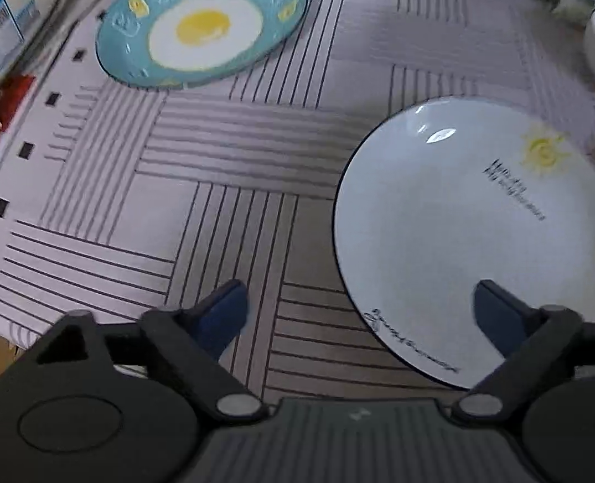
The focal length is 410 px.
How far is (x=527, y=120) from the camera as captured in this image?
259mm

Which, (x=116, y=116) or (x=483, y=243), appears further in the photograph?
(x=116, y=116)

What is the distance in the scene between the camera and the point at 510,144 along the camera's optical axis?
0.267 meters

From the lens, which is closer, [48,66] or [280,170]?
[280,170]

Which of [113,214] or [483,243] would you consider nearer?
[483,243]

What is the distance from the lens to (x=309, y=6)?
1.152 feet

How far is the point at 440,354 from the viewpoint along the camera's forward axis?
21.6cm

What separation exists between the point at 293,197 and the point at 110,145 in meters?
0.157

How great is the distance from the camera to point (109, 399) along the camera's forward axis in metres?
0.064

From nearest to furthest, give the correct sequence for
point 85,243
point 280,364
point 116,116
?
point 280,364
point 85,243
point 116,116

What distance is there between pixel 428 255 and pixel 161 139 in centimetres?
21.2

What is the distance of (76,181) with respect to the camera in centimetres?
28.9

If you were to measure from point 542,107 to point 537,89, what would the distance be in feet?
0.070

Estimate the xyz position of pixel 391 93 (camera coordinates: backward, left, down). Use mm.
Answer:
(-308, -74, -118)

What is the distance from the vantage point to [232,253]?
26.3 cm

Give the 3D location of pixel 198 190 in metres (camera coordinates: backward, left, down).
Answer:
(-0.281, 0.070, -0.034)

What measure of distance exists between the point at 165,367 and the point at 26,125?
1.147ft

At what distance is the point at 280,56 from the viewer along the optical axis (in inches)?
12.88

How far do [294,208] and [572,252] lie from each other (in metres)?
0.197

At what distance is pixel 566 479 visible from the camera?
40 millimetres

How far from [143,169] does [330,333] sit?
17.8cm

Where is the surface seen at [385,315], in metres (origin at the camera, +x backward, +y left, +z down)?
(-0.224, -0.048, 0.042)

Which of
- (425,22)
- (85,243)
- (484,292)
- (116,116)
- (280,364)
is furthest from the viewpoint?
(425,22)
